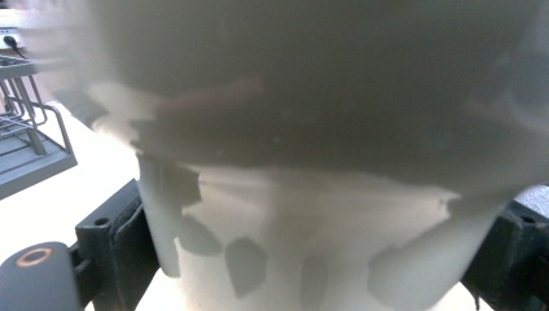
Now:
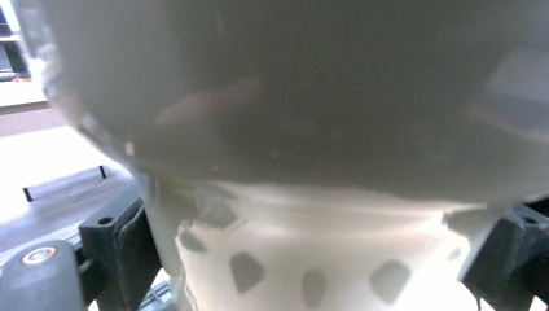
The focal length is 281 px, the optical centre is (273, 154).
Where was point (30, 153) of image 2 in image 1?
out of view
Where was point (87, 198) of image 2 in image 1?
out of view
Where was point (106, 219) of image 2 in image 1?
on the gripper
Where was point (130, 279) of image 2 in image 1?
on the gripper
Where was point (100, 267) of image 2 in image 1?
on the gripper
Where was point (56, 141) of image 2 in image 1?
out of view
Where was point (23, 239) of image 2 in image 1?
out of view
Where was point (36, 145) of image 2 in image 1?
out of view
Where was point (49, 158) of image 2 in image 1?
out of view
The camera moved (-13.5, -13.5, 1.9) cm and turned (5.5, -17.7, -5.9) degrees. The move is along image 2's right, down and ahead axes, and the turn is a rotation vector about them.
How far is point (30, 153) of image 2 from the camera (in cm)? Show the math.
Match in image 1: out of view, so can't triangulate
Depth: about 122.2 cm
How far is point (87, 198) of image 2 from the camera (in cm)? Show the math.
Match in image 1: out of view, so can't triangulate
Depth: about 167.8 cm
